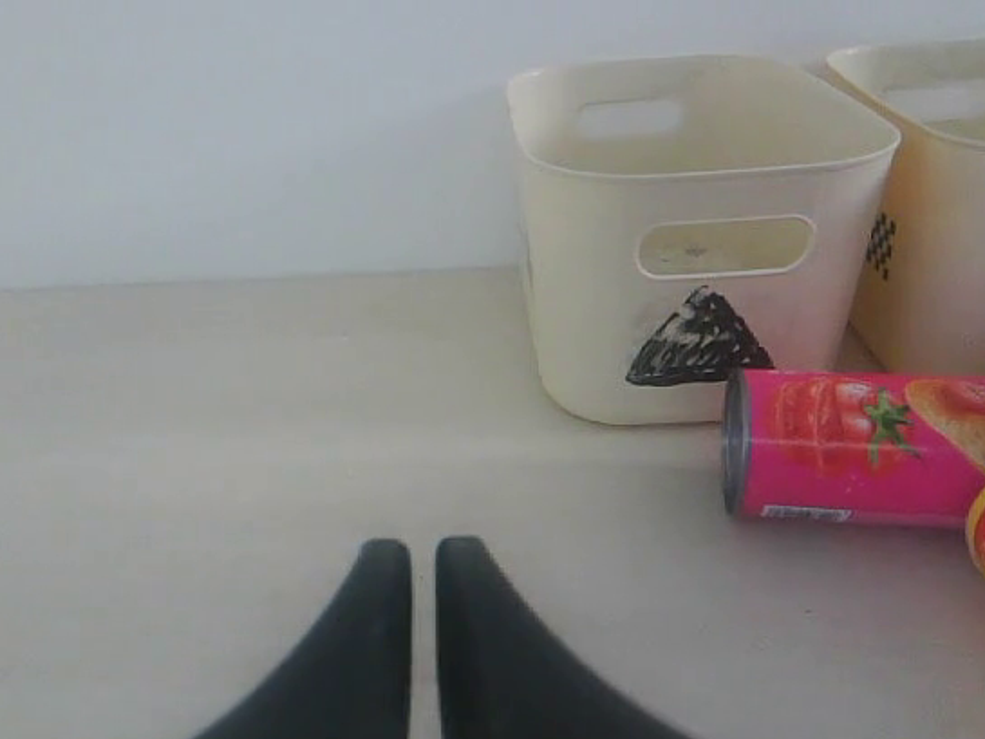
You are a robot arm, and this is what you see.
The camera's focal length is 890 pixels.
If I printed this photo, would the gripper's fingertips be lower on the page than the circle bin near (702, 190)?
Yes.
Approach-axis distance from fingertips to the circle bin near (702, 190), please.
30.4cm from the fingertips.
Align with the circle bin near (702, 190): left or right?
Going by the photo, right.
